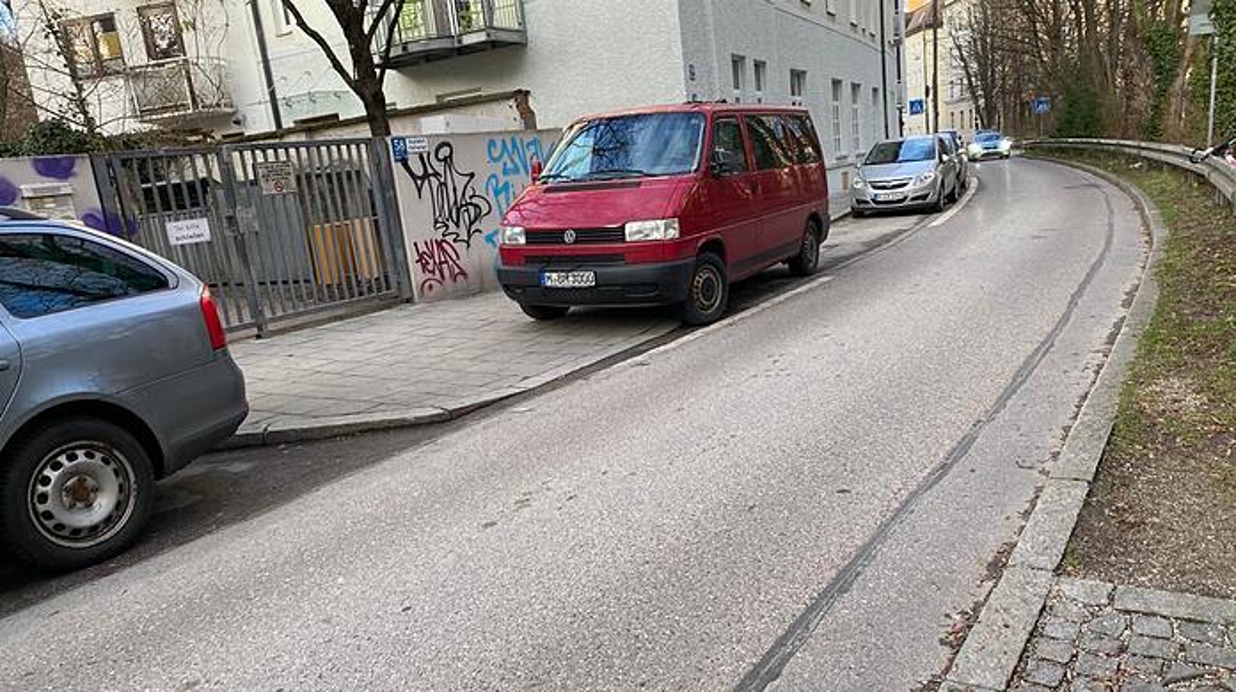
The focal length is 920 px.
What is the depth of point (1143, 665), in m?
2.81
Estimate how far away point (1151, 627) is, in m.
3.00
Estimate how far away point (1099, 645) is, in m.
2.94
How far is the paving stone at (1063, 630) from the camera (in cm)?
305.1
